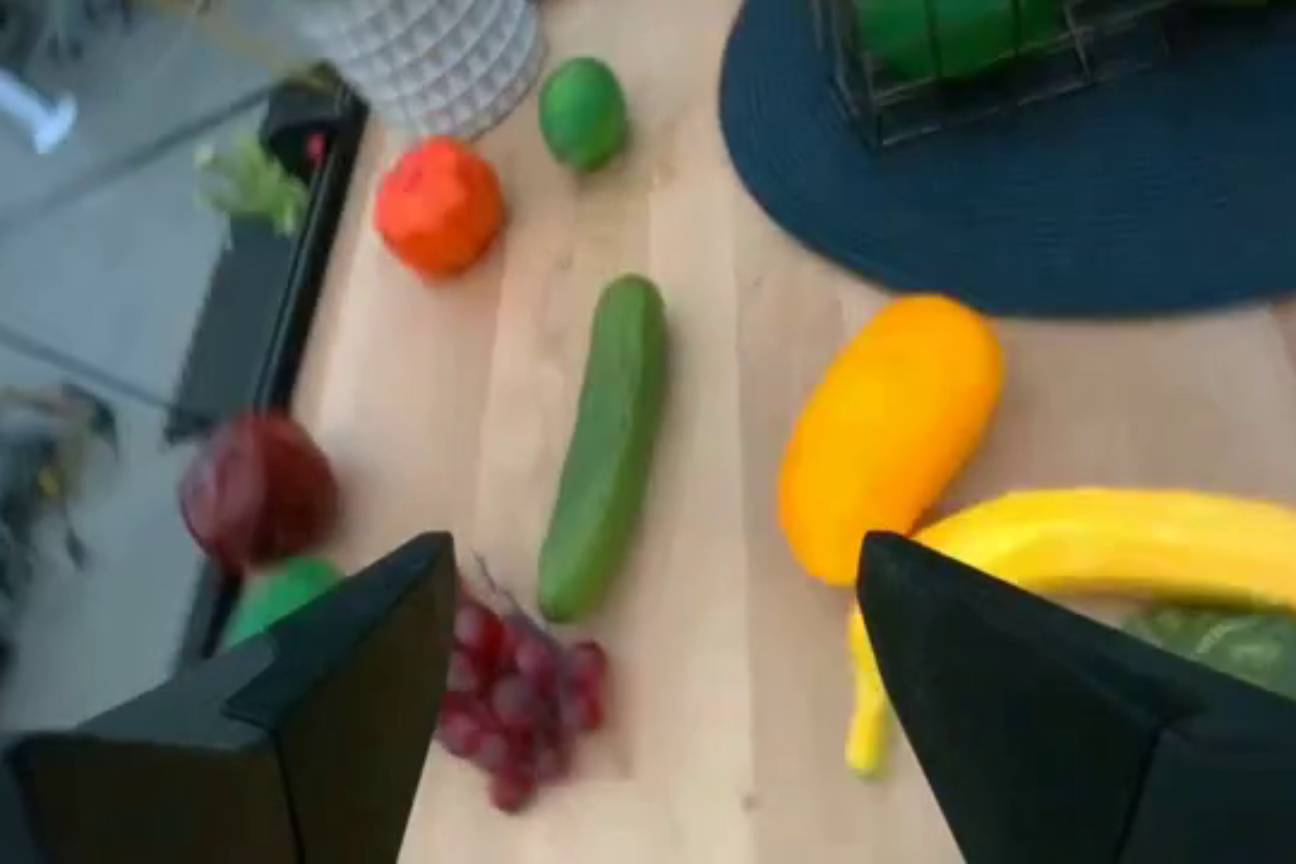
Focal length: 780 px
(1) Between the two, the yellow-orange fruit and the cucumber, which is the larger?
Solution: the cucumber
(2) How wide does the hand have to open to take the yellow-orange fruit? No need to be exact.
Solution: about 5 cm
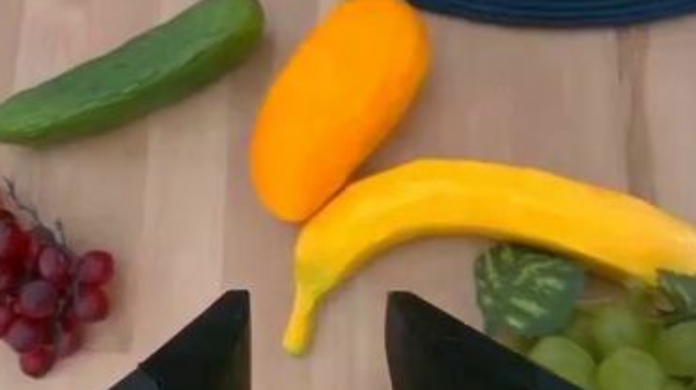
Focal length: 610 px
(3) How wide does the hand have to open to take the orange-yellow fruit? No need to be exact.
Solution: about 6 cm
